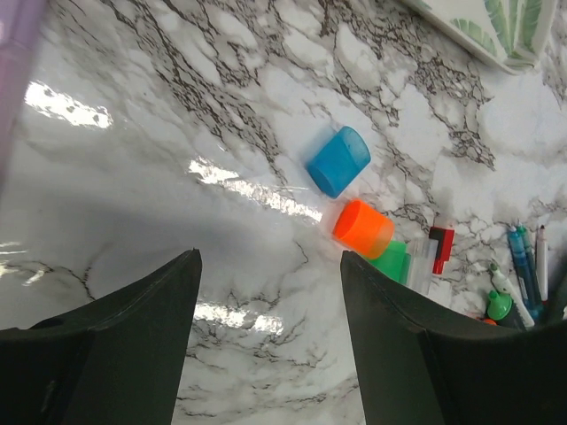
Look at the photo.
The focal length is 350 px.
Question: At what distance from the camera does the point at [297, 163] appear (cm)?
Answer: Approximately 18.4 centimetres.

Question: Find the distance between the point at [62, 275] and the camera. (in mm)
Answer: Roughly 136 millimetres.

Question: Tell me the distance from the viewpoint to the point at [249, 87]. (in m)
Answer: Looks like 0.164 metres.

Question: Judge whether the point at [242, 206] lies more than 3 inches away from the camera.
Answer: yes

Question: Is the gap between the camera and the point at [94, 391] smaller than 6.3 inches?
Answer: yes

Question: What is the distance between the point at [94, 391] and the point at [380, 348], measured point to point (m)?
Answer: Best guess: 0.067 metres.

